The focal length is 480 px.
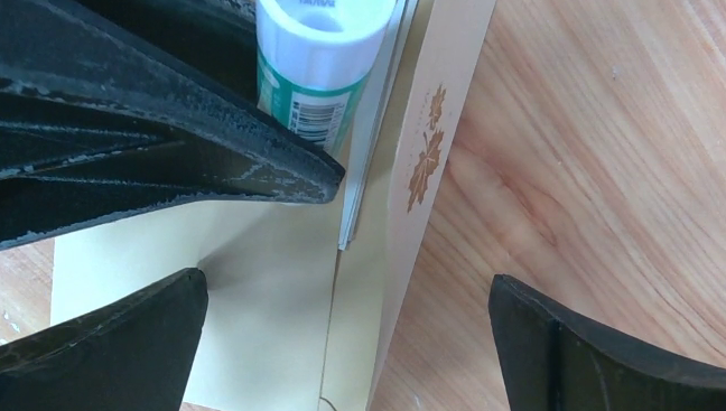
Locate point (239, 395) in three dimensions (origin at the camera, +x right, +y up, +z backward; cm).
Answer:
(-4.3, -6.6, -16.4)

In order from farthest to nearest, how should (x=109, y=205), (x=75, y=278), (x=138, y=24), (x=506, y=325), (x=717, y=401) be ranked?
(x=75, y=278)
(x=506, y=325)
(x=109, y=205)
(x=138, y=24)
(x=717, y=401)

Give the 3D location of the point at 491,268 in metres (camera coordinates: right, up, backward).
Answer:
(0.040, -0.020, -0.150)

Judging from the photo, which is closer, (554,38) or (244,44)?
(244,44)

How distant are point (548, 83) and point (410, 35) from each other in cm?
4.1

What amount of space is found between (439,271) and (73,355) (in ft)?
0.333

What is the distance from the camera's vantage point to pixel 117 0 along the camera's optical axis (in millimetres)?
72

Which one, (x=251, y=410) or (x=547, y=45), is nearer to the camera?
(x=547, y=45)

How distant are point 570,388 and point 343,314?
81 millimetres

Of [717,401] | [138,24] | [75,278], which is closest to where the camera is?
[717,401]

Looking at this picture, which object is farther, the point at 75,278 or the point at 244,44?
the point at 75,278

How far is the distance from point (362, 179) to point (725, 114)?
10.5 cm

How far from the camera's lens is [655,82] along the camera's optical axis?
13.5 cm

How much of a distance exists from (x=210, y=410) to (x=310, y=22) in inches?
5.72

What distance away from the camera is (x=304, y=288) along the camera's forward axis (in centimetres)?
15.3

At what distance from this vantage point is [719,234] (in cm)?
14.5

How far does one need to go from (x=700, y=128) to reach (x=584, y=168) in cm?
3.4

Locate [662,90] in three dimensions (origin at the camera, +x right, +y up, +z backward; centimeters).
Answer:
(8.4, 3.2, -13.5)

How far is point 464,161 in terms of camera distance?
14.1 centimetres

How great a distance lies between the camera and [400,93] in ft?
0.445

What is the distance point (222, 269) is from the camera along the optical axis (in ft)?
0.497

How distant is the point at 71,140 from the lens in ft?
0.261

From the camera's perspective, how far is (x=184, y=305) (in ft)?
0.428
